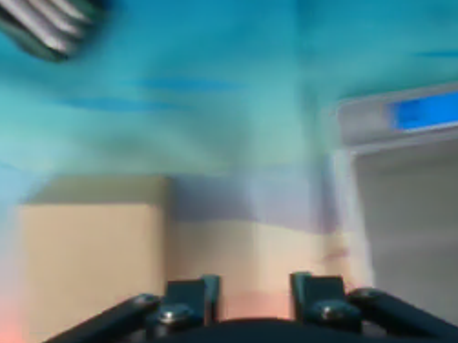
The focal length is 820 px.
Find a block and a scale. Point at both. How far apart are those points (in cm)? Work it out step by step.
Block: pixel (93, 223), depth: about 34.9 cm
Scale: pixel (455, 190), depth: about 39.9 cm
Gap in the image plane: about 16.4 cm
Depth gap = 39.9 - 34.9 = 5.0 cm
Total distance = sqrt(gap in the image plane^2 + depth gap^2) = sqrt(16.4^2 + 5.0^2) = 17.1 cm
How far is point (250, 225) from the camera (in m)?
0.407
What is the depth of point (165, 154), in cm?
40.5
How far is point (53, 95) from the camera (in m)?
0.402
